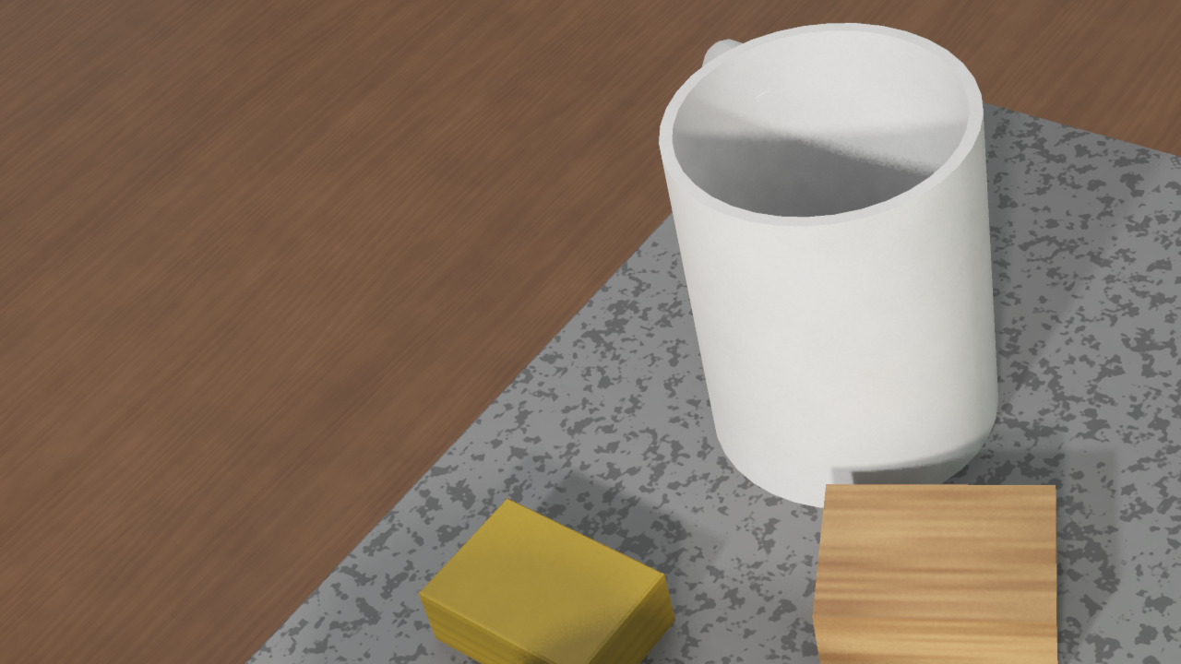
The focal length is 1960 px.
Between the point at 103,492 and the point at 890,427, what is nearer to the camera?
the point at 890,427

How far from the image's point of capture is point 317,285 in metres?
1.84

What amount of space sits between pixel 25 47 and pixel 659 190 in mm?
832

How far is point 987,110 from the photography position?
58.1cm

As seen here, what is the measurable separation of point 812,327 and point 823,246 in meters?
0.03

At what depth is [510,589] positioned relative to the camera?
45.7cm

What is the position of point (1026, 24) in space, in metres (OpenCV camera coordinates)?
(0.431, -0.304, 1.938)

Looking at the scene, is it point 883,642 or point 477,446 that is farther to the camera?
point 477,446

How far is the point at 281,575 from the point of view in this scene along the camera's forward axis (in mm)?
1590

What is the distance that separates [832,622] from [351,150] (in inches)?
63.08

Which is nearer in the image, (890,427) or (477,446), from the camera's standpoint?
(890,427)

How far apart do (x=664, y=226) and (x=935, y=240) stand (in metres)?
0.15

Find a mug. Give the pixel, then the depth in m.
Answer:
[847,294], 0.431 m

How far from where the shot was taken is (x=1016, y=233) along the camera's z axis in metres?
0.54

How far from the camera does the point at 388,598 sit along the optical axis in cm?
48.7

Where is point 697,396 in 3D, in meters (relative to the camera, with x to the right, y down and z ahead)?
(0.028, 0.017, 0.518)

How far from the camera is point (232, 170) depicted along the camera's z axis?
2001 millimetres

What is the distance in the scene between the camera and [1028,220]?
544 millimetres
